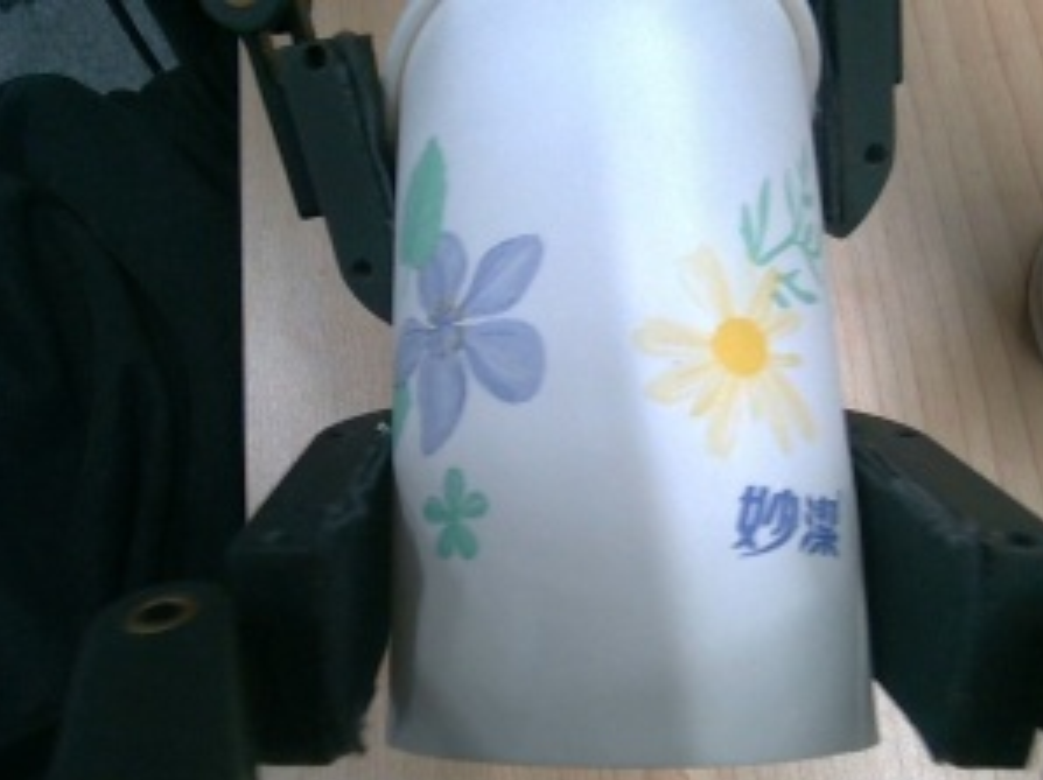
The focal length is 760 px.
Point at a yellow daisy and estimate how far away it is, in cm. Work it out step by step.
Position in the image: (722, 376)
Endpoints: (706, 249), (733, 447)
Size in the image = √((733 − 706)² + (447 − 249)²) = 200 px
Physical size ≈ 1.9 cm
Distance = focal length × physical size / size in the image = 760 × 1.9 / 200 = 7.2 cm
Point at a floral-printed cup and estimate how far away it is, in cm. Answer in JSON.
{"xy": [631, 627], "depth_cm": 6.8}
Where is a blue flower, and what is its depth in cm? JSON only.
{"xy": [460, 344], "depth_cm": 7.2}
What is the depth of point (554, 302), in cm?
6.9
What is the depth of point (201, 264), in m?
0.27
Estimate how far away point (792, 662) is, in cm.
7.0
